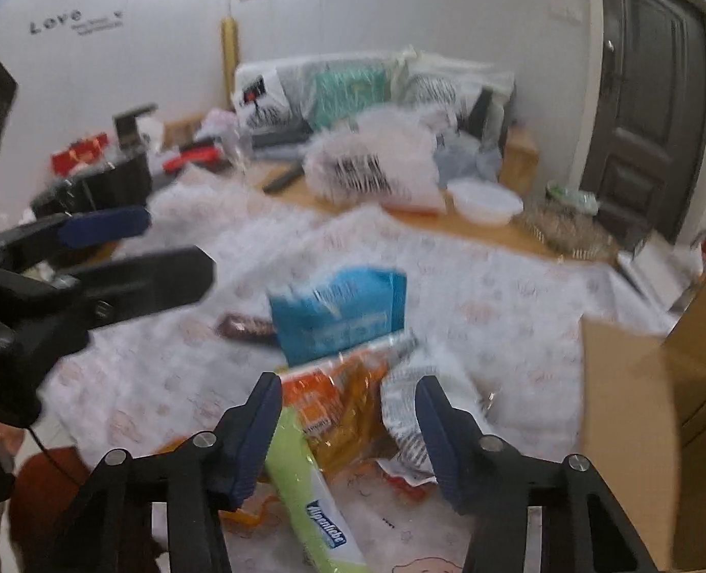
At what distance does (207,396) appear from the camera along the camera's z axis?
23.7 centimetres

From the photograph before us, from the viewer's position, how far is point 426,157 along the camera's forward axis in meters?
0.479

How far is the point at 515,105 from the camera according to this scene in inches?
51.00

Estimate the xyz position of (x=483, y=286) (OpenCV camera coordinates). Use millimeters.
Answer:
(161, -1, 365)

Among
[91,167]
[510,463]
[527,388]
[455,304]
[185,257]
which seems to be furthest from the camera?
[91,167]

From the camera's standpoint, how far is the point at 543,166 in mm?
1412

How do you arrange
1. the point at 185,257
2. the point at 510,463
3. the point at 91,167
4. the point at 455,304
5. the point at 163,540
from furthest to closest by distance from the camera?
the point at 91,167
the point at 455,304
the point at 163,540
the point at 185,257
the point at 510,463

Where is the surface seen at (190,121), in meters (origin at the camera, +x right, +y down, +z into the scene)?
(-1.031, -1.080, 1.627)

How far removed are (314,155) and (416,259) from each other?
0.254 m

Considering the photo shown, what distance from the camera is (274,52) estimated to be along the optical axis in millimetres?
1652

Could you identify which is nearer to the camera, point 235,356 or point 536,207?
point 235,356

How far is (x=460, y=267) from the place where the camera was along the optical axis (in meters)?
0.393

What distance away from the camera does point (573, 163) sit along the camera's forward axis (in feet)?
4.304

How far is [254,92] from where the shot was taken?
1.671 m

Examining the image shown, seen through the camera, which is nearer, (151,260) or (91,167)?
(151,260)

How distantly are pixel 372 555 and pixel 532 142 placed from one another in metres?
1.347

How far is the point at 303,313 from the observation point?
209mm

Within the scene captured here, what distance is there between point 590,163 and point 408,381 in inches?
79.56

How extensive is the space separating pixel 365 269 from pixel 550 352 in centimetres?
21.9

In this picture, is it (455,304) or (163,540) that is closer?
(163,540)

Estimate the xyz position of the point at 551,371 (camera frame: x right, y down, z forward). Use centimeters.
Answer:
(19.9, 8.2, 26.1)

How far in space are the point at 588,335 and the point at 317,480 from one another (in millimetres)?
182

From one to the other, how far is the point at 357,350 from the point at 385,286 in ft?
0.165
